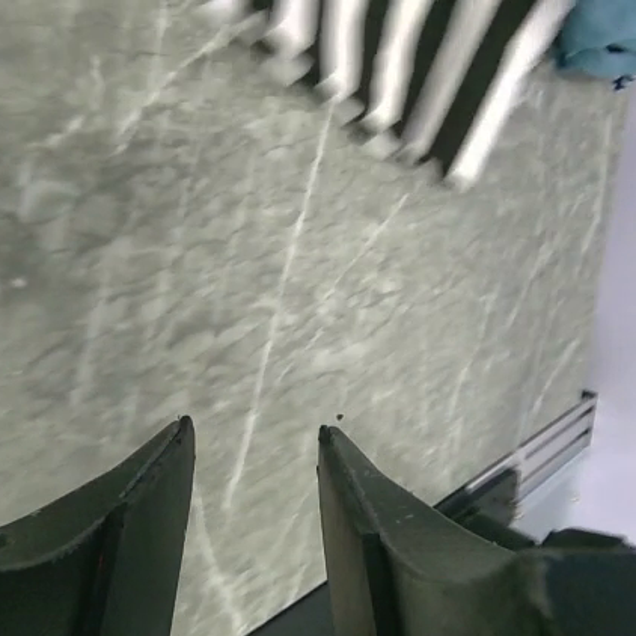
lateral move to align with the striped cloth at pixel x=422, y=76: Right: 80 mm
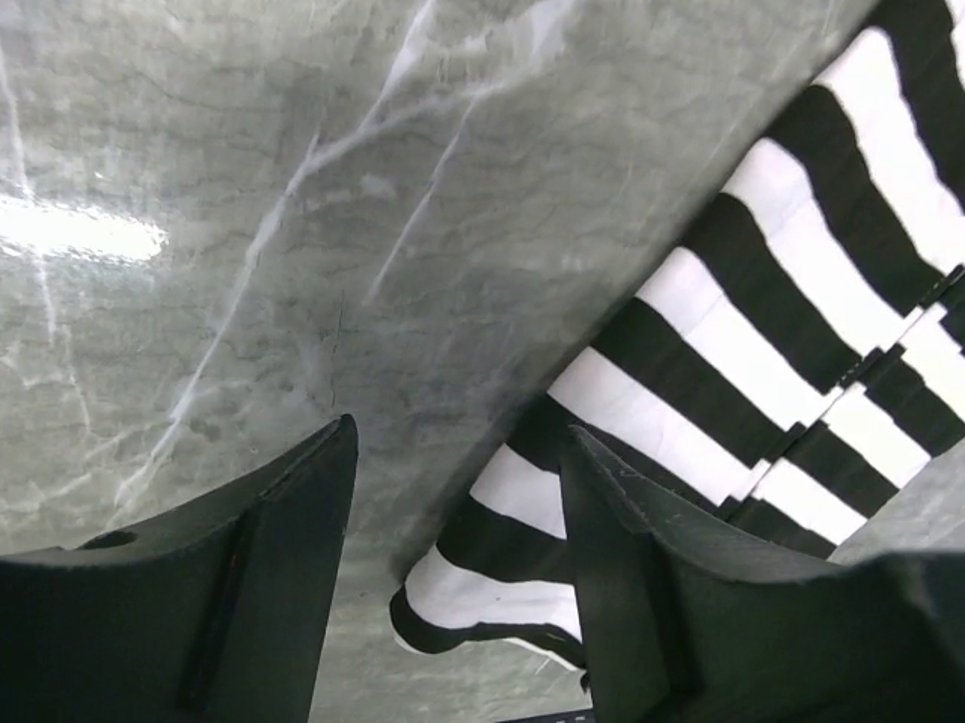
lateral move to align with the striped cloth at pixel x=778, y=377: Right: 112 mm
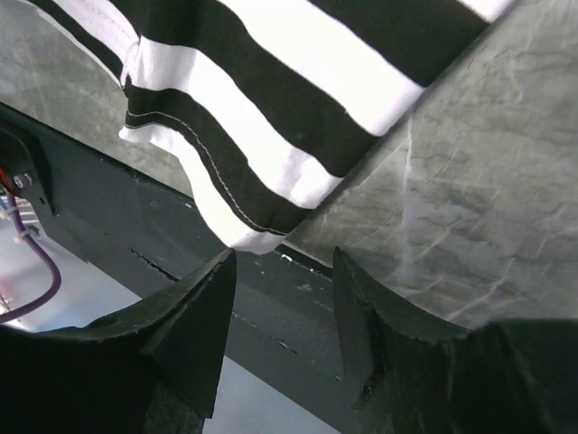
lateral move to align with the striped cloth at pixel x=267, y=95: Left: 4 mm
